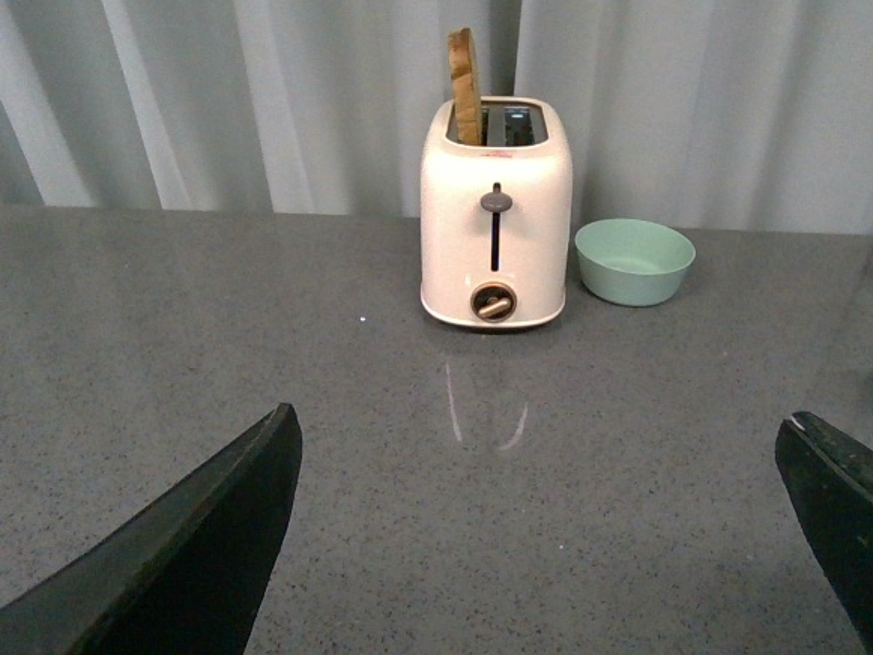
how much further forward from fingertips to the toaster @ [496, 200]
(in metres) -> 0.355
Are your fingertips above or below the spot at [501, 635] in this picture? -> above
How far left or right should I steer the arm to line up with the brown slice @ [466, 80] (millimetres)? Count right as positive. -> -20
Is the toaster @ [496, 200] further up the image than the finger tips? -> yes
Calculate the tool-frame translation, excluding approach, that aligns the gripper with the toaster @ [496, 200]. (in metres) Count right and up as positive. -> (0.004, -0.091)
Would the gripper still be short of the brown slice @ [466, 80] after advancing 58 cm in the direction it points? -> no
